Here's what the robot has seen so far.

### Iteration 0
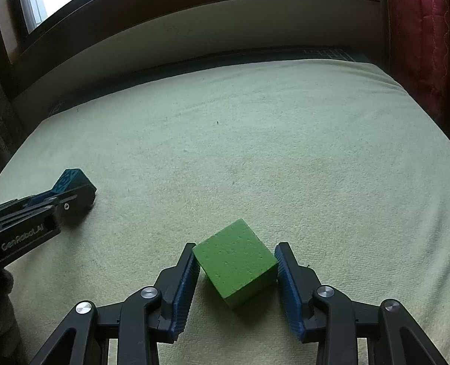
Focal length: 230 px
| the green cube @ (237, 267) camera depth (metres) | 0.106 |
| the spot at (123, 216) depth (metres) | 0.194 |
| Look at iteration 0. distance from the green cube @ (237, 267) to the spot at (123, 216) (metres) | 0.133 |
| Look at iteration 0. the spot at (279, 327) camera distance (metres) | 0.112 |

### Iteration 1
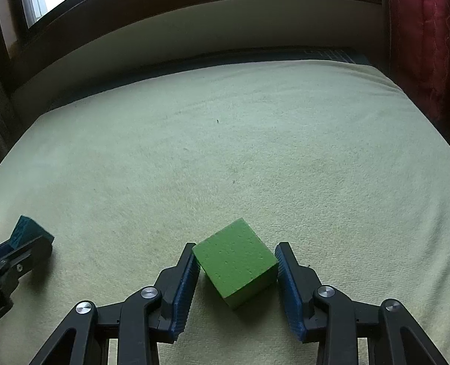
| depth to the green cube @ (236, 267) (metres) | 0.104 |
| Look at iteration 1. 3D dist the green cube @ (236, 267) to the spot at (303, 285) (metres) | 0.034 |
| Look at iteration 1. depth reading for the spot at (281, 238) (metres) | 0.152 |
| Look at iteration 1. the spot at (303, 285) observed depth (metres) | 0.083 |
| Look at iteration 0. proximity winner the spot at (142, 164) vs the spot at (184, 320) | spot at (184, 320) |
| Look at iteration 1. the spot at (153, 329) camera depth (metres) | 0.066 |
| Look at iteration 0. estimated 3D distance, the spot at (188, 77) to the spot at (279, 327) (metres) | 0.410 |
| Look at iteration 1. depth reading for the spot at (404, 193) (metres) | 0.155 |
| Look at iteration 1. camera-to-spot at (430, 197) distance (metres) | 0.143 |
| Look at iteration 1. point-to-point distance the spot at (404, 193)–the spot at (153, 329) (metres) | 0.205 |
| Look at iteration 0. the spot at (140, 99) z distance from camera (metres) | 0.375 |
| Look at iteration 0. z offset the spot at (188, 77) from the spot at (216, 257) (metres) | 0.285 |
